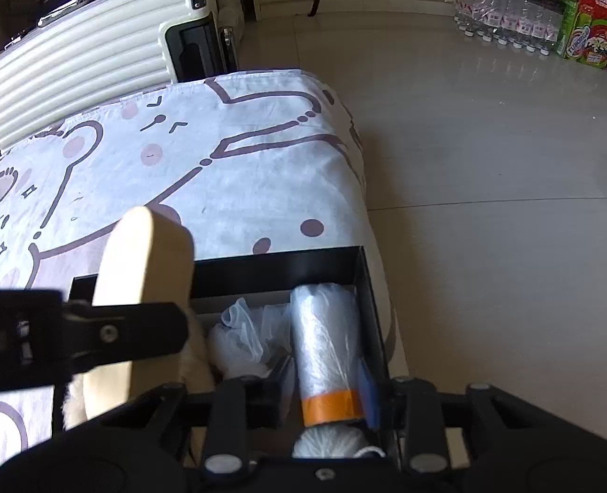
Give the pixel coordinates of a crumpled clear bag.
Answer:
(245, 332)

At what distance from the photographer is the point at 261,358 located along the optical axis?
19.1cm

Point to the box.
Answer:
(274, 265)

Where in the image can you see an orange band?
(331, 406)

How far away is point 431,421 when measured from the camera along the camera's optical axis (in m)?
0.07

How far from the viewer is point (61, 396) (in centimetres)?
13.5

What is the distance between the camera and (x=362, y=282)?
0.20 meters

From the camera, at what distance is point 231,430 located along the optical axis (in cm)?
6.7

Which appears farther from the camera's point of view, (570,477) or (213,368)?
(213,368)

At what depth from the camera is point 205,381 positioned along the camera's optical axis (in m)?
0.17

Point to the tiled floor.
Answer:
(533, 186)

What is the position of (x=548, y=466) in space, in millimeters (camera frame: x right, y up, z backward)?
(44, -39, -43)

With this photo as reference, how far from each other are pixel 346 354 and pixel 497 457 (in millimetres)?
132

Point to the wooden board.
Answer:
(142, 257)

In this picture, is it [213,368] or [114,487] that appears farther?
[213,368]

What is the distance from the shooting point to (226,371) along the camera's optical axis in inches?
7.31

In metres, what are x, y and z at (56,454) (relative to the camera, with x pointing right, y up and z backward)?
(-0.051, -0.039, -0.047)

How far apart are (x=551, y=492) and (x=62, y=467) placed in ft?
0.29

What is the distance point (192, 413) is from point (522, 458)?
0.265 ft

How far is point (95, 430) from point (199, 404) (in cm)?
3.2

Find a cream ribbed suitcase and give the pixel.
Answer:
(87, 50)

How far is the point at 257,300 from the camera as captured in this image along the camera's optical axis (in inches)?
8.88
